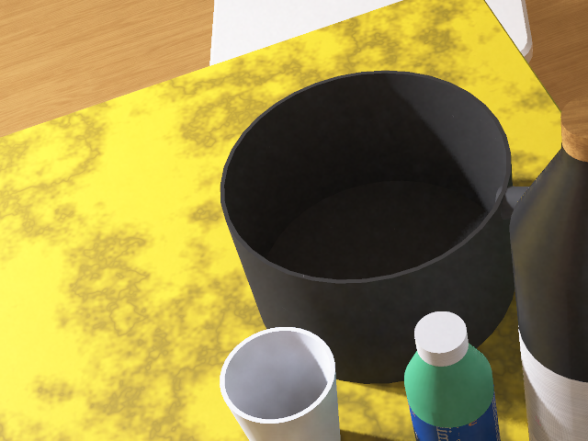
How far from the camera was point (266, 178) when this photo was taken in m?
0.995

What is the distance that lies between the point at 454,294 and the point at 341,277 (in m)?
0.138

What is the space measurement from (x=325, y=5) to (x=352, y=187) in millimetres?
879

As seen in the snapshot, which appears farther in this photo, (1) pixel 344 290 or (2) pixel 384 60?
(2) pixel 384 60

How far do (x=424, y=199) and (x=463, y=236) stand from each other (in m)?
0.050

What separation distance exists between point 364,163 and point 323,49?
0.180m

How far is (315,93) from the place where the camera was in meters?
0.980

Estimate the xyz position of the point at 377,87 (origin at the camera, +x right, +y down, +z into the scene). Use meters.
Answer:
(0.061, -0.098, 0.982)

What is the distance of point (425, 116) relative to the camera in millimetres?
989

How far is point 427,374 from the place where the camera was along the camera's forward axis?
77.6 cm

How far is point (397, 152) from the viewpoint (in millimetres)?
1028

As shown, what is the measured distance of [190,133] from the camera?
1.138 m

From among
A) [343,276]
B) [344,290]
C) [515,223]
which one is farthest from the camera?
[343,276]

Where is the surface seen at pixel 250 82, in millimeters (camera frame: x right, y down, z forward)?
(-38, -121, 1168)

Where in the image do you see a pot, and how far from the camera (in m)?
(374, 214), 1.031 m

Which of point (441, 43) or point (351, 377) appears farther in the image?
point (441, 43)

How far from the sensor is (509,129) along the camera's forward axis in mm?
1072

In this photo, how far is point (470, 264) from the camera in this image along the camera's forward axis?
2.846 feet
